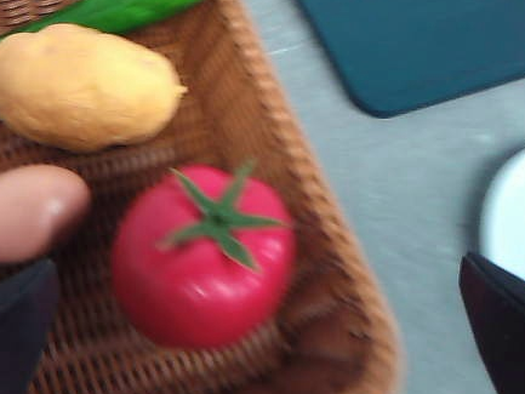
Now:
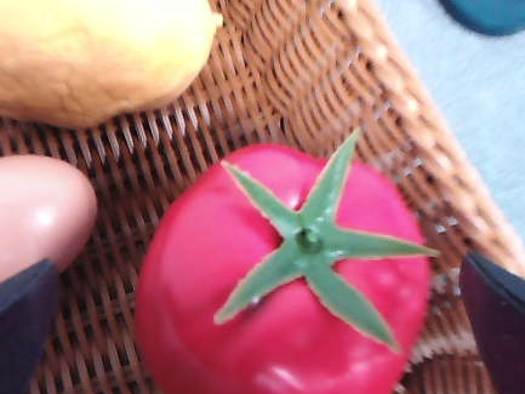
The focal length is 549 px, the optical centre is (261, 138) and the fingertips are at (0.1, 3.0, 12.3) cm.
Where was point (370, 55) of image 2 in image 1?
[277, 118]
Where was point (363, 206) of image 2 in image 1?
[254, 202]
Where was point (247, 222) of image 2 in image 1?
[184, 205]
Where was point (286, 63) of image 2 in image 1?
[229, 121]
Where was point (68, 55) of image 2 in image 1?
[84, 102]
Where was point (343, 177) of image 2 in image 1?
[245, 186]
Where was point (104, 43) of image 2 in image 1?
[107, 97]
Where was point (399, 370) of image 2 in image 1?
[277, 315]
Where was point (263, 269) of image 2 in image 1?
[190, 228]
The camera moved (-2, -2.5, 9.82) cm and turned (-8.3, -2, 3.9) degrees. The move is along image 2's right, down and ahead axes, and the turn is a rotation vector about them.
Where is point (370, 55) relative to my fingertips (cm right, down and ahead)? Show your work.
In image 1: (277, 118)
Lens distortion: small
Without the rotation = (277, 118) rotated by (8.3, 2, -3.9) degrees = (292, 36)
Disparity in x = 292 - 370 = -78 px
Pixels from centre = 292 - 261 = 31 px
Depth = (focal length * move right - pixels from centre * move ahead) / disparity = (549 * (-2) - 31 * 9.82) / (-78) = (-1098 - 304.42) / (-78) = -1402.42 / (-78) = 18.0 cm
Right of the camera = (x - centre x) * depth / focal length = (370 - 261) * 18.0 / 549 = 3.6 cm
Down from the camera = (y - centre y) * depth / focal length = (55 - 138) * 18.0 / 549 = -2.7 cm
Offset = (right, down, depth) - fingertips = (3.6, -2.7, 18.0) - (0.1, 3.0, 12.3) = (3.5, -5.7, 5.7) cm
If I closed now, would that point be between the fingertips? no
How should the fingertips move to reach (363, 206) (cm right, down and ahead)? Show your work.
In image 1: (254, 202)
Lens distortion: small
Without the rotation = (254, 202) rotated by (8.3, 2, -3.9) degrees = (275, 122)
Disparity in x = 275 - 363 = -88 px
Pixels from centre = 275 - 261 = 14 px
Depth = (focal length * move right - pixels from centre * move ahead) / disparity = (549 * (-2) - 14 * 9.82) / (-88) = (-1098 - 137.48) / (-88) = -1235.48 / (-88) = 14.0 cm
Right of the camera = (x - centre x) * depth / focal length = (363 - 261) * 14.0 / 549 = 2.6 cm
Down from the camera = (y - centre y) * depth / focal length = (206 - 138) * 14.0 / 549 = 1.7 cm
Offset = (right, down, depth) - fingertips = (2.6, 1.7, 14.0) - (0.1, 3.0, 12.3) = (2.5, -1.3, 1.7) cm
If I closed now, would that point be between the fingertips? no
